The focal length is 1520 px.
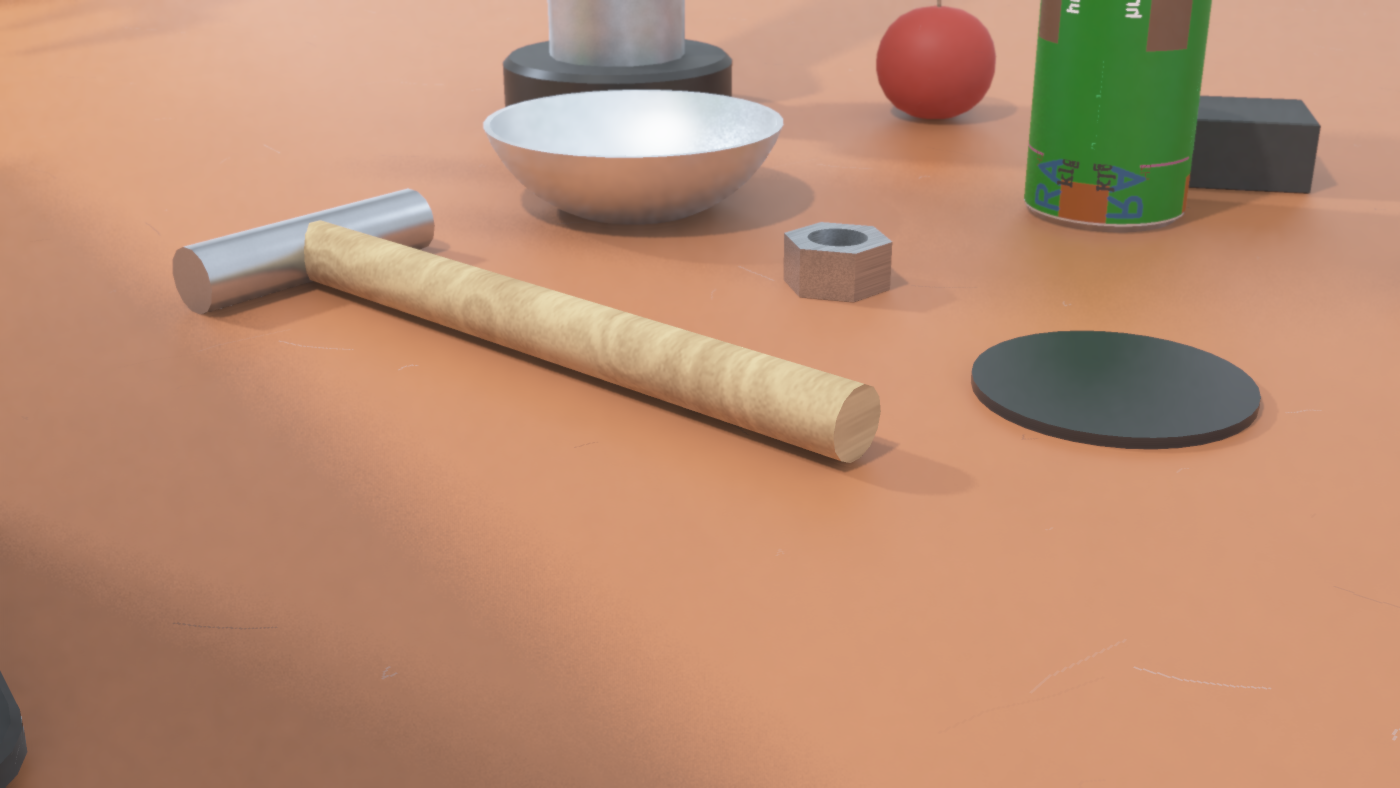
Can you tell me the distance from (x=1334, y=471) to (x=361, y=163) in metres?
0.53

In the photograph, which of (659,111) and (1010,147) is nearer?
(659,111)

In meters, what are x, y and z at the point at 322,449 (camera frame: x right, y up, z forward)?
(-0.118, -0.017, 0.475)

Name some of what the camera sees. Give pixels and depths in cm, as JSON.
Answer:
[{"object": "coaster", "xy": [1115, 389], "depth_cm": 50.8}, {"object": "nut", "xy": [837, 261], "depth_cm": 59.5}]

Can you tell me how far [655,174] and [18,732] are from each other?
0.39 metres

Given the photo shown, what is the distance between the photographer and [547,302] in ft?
1.74

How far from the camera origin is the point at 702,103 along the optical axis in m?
0.77

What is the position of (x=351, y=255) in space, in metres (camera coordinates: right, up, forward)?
(-0.136, 0.054, 0.590)

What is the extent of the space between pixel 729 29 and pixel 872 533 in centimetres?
83.3

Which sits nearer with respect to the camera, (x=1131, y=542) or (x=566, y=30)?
(x=1131, y=542)

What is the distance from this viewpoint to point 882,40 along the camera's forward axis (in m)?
0.89

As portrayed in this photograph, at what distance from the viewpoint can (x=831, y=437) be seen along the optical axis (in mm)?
452

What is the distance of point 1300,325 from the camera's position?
1.889ft

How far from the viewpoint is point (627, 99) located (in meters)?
0.77

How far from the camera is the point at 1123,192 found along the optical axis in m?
0.68

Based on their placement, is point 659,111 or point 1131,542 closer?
point 1131,542

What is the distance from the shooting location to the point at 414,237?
0.65 meters

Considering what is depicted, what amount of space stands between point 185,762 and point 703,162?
394 mm
